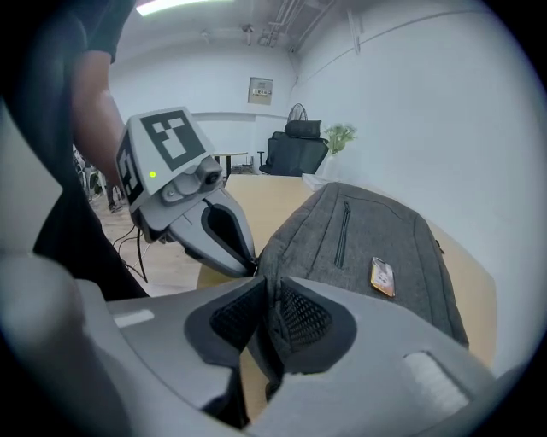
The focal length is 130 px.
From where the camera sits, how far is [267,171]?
7.358 ft

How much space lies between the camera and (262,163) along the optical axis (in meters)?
2.56

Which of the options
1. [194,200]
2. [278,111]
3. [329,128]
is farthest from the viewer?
[278,111]

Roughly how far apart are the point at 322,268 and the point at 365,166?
1.11m

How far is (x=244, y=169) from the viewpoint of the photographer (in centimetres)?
252.7

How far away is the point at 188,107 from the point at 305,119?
2289 mm

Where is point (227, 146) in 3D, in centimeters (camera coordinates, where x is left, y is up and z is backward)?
(94.5, 136.8, -239.2)

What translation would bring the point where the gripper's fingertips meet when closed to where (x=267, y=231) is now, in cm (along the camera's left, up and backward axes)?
(0.7, 1.3, -17.1)

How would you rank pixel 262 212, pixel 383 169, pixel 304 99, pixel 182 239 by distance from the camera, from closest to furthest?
pixel 182 239
pixel 262 212
pixel 383 169
pixel 304 99

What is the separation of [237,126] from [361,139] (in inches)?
89.45

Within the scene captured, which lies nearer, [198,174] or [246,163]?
[198,174]

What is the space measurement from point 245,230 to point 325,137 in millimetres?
1035

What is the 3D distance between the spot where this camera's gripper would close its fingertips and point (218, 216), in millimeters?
93

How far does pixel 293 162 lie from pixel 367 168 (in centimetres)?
60.9

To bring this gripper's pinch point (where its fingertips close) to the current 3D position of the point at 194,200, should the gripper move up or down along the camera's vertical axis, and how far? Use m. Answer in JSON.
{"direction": "up", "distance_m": 0.067}

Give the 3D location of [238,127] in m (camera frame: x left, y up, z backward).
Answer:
(0.715, 1.700, -2.246)

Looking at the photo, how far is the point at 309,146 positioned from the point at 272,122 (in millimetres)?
1882

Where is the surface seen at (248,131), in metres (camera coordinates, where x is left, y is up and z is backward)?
(0.519, 1.653, -2.319)

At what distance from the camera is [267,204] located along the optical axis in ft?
1.28

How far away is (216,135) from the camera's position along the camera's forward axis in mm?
2232

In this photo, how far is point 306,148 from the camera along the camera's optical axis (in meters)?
0.96

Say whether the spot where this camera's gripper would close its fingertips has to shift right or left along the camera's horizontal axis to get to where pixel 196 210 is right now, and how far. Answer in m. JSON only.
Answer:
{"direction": "left", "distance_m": 0.077}

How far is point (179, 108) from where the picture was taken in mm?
91

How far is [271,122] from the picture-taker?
2.28 metres

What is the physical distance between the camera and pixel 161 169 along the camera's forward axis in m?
0.08

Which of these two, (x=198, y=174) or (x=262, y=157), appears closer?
(x=198, y=174)

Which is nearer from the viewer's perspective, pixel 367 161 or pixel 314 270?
pixel 314 270
